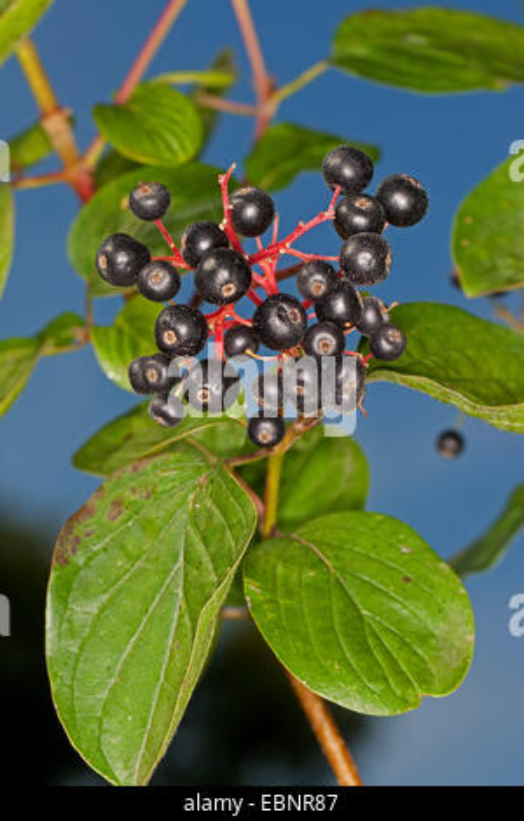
### need width of the green leaf @ x=142, y=607
Give it in cm.
2.3

### how far away is the green leaf @ x=142, y=607 from the camera in this shot
Give it in cm.
18.3

